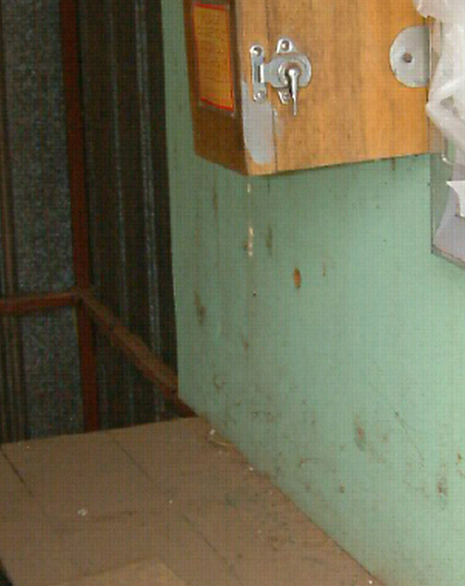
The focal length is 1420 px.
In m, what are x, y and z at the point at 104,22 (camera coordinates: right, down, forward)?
(-0.36, -0.77, 4.09)

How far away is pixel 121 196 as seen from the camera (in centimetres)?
411

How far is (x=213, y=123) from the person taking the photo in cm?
204

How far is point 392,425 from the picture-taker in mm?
2215

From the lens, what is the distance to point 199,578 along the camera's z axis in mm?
2375

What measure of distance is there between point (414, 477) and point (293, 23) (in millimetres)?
731

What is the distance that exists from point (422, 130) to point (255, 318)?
0.91 metres

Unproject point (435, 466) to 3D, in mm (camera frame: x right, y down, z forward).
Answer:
(300, 256, 2080)

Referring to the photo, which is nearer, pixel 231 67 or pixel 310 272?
pixel 231 67

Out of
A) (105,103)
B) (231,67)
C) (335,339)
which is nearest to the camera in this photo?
(231,67)

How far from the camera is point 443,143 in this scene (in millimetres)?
1912

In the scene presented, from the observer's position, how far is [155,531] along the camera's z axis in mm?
2585

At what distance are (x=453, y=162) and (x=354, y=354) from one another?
0.54 meters

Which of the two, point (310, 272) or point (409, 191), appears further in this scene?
point (310, 272)

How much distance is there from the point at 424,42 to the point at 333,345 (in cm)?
68

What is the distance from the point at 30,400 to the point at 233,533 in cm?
242

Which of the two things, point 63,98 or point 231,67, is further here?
point 63,98

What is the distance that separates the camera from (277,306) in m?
2.65

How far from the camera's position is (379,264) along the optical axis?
7.22 ft

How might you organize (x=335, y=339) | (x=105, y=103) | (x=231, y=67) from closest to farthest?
(x=231, y=67) → (x=335, y=339) → (x=105, y=103)

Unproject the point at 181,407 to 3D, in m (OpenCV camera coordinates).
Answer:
(-0.12, 0.28, 3.49)

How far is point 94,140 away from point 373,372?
7.69 feet

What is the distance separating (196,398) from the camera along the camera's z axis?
323 cm
